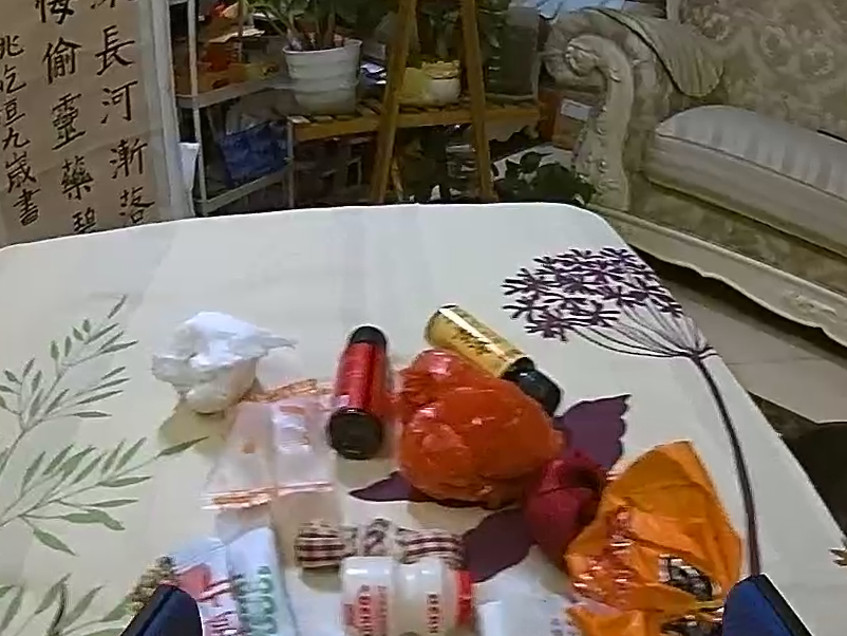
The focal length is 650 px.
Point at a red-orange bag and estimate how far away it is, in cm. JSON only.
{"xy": [469, 432], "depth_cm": 21.6}
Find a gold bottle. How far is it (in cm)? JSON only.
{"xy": [485, 342], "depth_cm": 28.4}
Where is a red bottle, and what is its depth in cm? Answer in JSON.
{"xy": [360, 400], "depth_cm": 24.9}
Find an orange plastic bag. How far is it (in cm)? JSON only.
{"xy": [664, 612], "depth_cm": 16.7}
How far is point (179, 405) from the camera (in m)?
0.27
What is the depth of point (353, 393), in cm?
25.2
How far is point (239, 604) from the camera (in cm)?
18.7
